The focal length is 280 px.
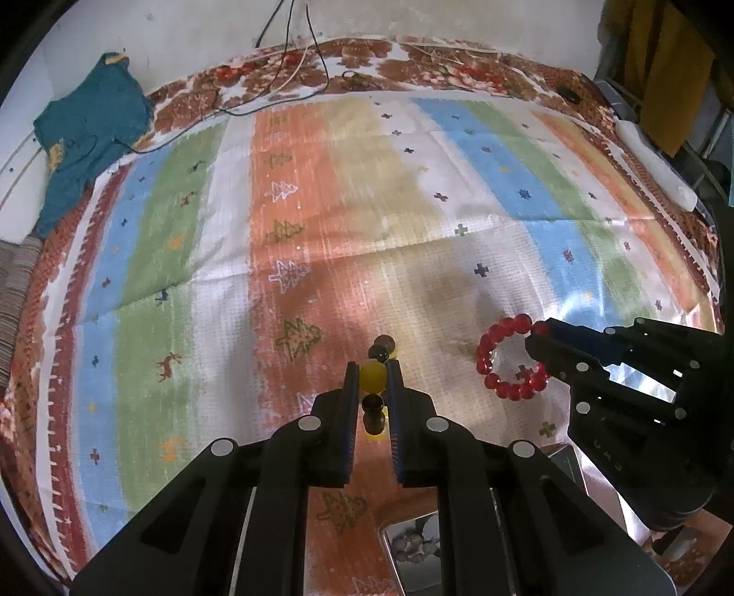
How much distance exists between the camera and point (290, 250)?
0.280 metres

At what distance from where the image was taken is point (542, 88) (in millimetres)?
583

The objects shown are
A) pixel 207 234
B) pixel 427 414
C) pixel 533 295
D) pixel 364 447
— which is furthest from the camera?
pixel 207 234

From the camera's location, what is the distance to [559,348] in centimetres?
13.0

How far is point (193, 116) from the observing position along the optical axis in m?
0.443

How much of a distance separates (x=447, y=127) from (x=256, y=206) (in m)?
0.353

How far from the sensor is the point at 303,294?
25.7 cm

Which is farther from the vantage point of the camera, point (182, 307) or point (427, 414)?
point (182, 307)

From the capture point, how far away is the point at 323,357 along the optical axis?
23.1cm

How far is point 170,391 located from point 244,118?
0.489 m

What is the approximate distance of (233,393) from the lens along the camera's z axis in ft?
0.682

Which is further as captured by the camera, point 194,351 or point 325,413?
point 194,351

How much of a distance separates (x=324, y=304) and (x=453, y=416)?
15.0cm

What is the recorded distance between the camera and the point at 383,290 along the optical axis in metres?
0.263

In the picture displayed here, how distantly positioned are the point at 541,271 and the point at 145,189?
1.962ft

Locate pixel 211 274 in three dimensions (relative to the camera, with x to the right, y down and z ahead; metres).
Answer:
(-0.168, -0.029, 0.259)

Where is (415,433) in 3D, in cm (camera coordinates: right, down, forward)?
(1.3, 3.8, 7.6)
